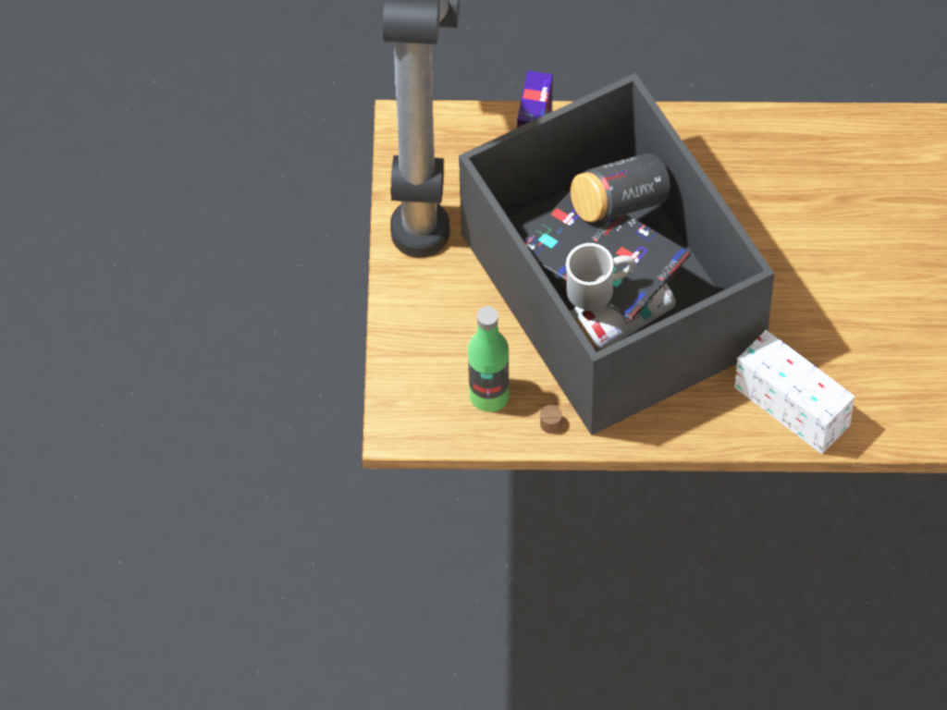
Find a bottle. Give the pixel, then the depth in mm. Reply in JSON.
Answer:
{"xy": [488, 363], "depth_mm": 5237}

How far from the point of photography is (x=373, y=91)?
665.2 cm

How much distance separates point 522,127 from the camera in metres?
5.347

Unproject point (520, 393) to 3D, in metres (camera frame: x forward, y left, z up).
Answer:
(5.374, -0.069, -0.057)

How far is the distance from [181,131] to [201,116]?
0.047 meters

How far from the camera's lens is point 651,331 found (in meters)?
5.169

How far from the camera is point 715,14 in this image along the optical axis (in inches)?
264.84

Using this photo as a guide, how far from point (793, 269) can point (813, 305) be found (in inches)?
2.73

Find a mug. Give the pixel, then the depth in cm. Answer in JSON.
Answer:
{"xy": [593, 275], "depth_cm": 530.2}

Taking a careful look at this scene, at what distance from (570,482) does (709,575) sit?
0.972 ft

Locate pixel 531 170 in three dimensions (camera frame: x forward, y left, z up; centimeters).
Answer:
(544.5, -8.7, 27.7)

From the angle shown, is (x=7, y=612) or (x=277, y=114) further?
(x=277, y=114)

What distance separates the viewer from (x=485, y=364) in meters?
5.238

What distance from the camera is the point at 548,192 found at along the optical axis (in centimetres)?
552.6

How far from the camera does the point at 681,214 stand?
5.457 meters

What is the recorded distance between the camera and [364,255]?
6476mm

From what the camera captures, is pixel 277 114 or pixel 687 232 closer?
pixel 687 232

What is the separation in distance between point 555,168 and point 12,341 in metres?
1.339
